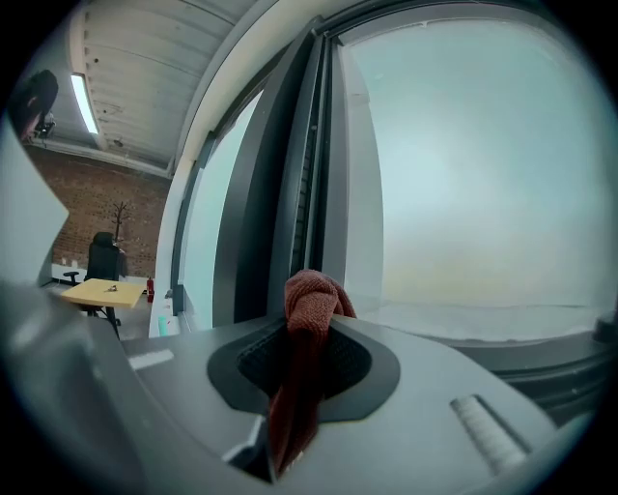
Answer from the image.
* **depth at the spot at pixel <306, 350>:** 7.8 centimetres
* **Euclidean distance the rust-red knitted cloth near <312, 304> to the spot at pixel <338, 319>:** 2.0 centimetres
* **dist the spot at pixel <321, 335> to the spot at pixel <336, 195>:** 14.5 centimetres
* **the spot at pixel <306, 350> ↔ the spot at pixel <252, 189> distance:** 14.5 centimetres
* **the spot at pixel <380, 150> depth (from camera):** 16.8 centimetres
* **estimated depth of the rust-red knitted cloth near <312, 304>:** 8.7 centimetres
* **the spot at pixel <321, 335> depth (from camera):** 7.6 centimetres
